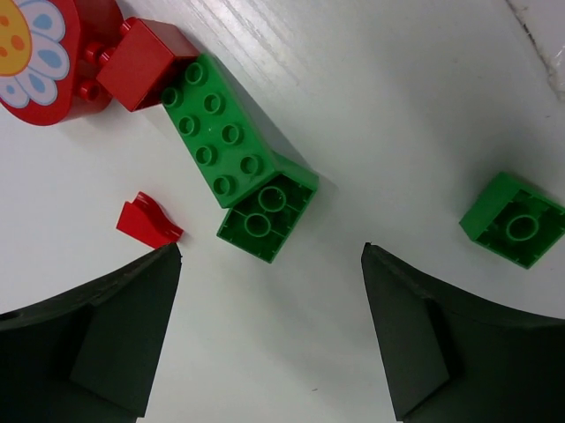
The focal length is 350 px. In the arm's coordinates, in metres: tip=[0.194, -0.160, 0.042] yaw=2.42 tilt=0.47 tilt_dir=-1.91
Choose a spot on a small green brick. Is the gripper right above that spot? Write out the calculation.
Small green brick: at (513, 219)
Spot straight below the gripper: (280, 230)
Gap right in the picture ≈ 0.104 m
Gap up in the picture ≈ 0.013 m
Picture right, in the arm's axes = (cos(yaw), sin(yaw)) = (cos(2.42), sin(2.42)) = (-0.751, 0.661)
Picture up, in the arm's axes = (-sin(yaw), cos(yaw)) = (-0.661, -0.751)
Move = gap right · picture right + gap up · picture up = 0.104 · (-0.751, 0.661) + 0.013 · (-0.661, -0.751) = (-0.087, 0.059) m
New position = tip + move = (0.194, -0.160) + (-0.087, 0.059) = (0.107, -0.101) m
Distance to move = √((-0.087)² + 0.059²) = 0.105 m
Lined up (within 0.02 m)? 0.105 ≥ 0.02, so no
